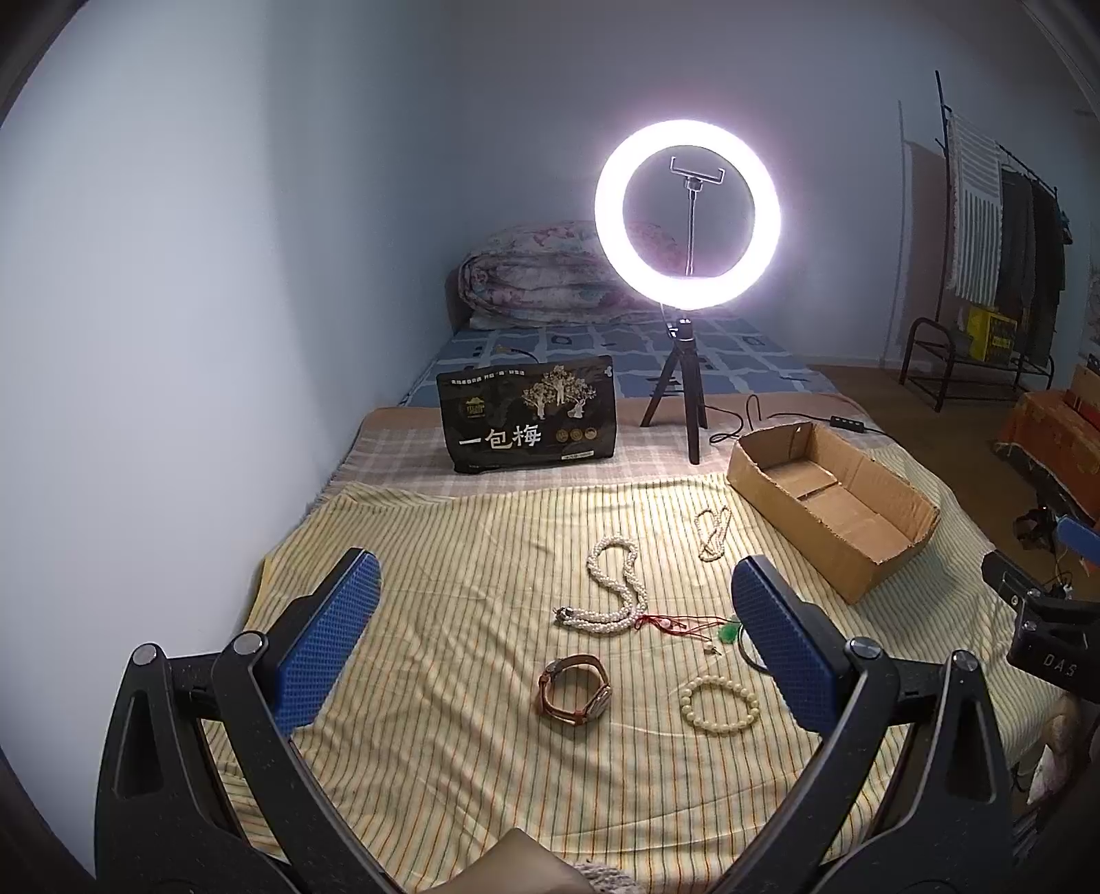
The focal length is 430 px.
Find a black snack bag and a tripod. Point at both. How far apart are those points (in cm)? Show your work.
Black snack bag: at (524, 414), depth ~ 57.1 cm
Tripod: at (685, 355), depth ~ 57.7 cm
Difference across the image ~ 24.3 cm
Depth difference = 57.7 - 57.1 = 0.6 cm
Total distance = sqrt(difference across the image**2 + depth difference**2) = sqrt(24.3**2 + 0.6**2) = 24.3 cm
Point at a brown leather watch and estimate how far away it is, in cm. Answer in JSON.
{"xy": [601, 699], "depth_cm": 27.8}
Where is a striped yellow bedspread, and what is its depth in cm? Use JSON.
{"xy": [430, 746], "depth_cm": 25.2}
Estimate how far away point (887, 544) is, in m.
0.38
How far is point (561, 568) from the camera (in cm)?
42.6
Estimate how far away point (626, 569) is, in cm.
41.2
